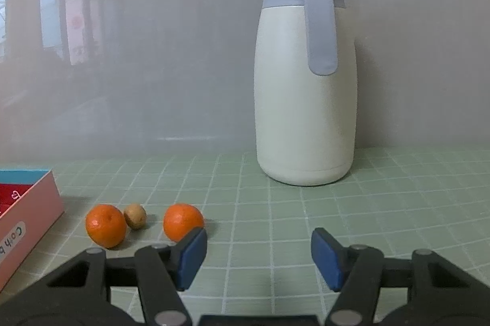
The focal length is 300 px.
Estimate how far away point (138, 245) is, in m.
0.264
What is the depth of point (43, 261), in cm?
23.0
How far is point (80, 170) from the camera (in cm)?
41.7
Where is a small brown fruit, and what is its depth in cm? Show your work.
Pixel: (135, 215)
Endpoints: (131, 203), (140, 229)
Size in the image = √((140 − 131)² + (229 − 203)²) = 28 px
True size ≈ 2.7 cm
Depth = focal length × true size ÷ size in the image = 300 × 2.7 ÷ 28 = 28.9 cm
